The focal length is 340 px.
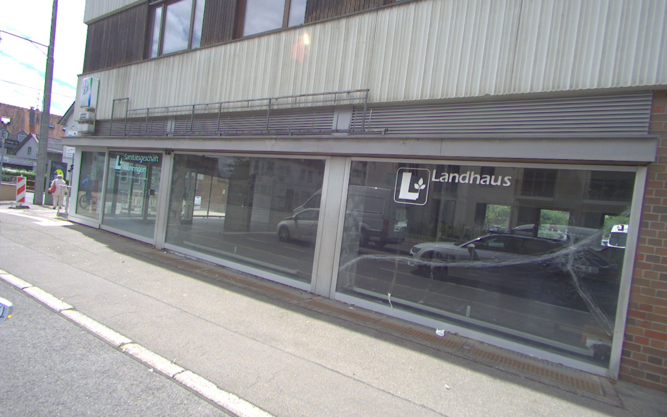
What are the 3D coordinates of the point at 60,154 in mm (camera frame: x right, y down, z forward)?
(-34018, -7546, 42495)

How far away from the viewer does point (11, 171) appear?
33.8m

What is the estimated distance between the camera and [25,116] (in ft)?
209

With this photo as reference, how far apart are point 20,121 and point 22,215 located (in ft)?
233

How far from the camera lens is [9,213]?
12327 millimetres

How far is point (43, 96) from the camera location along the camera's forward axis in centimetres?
1926

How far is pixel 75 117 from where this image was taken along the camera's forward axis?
41.6m

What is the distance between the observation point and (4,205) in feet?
53.9

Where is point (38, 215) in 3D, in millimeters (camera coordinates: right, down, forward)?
(-10569, -90, 12197)

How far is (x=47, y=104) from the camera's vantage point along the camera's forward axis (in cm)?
1932

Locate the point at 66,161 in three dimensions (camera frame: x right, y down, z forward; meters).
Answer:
(-32.93, -6.69, 42.05)

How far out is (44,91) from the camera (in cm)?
1922

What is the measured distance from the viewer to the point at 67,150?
4194 cm

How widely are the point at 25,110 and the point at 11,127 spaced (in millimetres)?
5523

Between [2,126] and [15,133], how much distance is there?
206 cm
